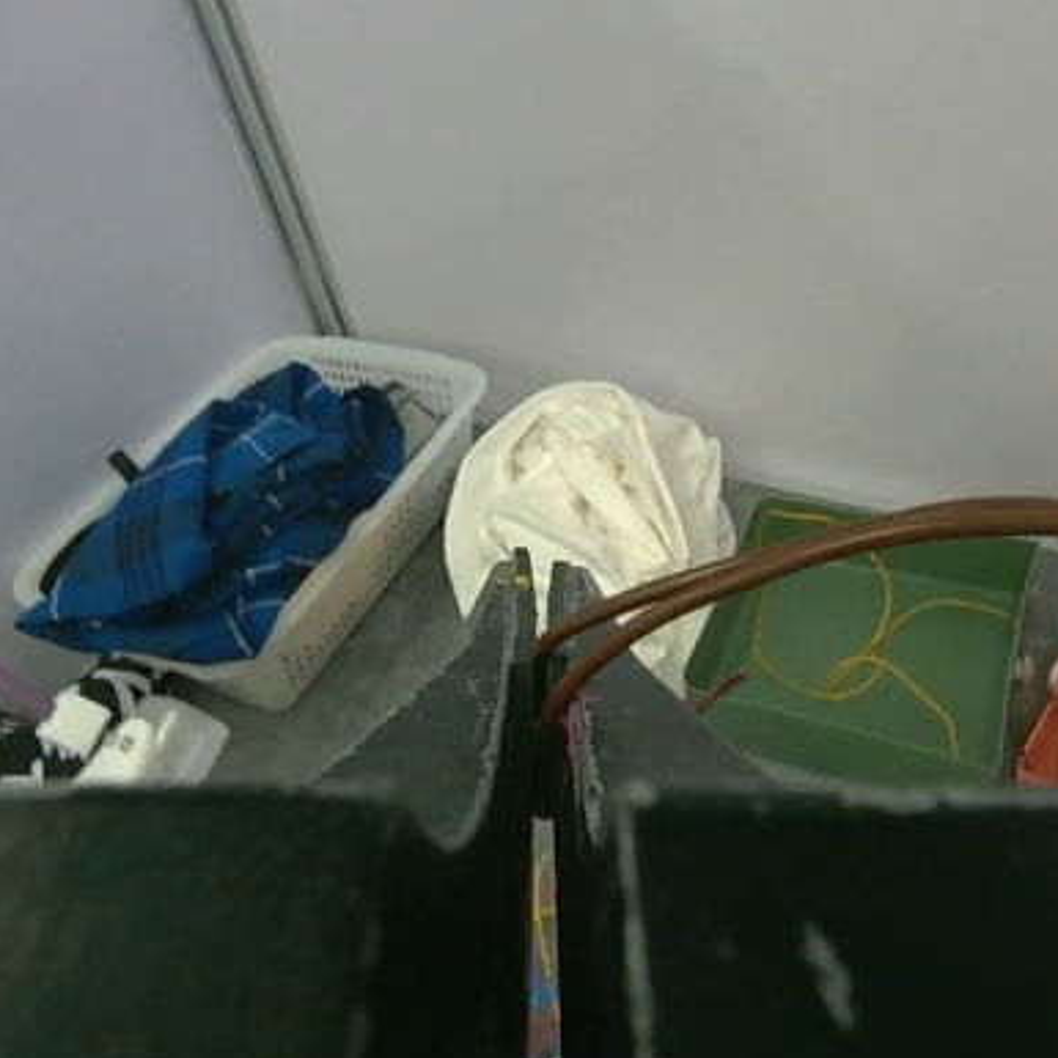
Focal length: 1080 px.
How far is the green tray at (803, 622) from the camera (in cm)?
73.0
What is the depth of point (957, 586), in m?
0.773
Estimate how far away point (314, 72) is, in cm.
88.0
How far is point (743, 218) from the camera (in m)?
0.769
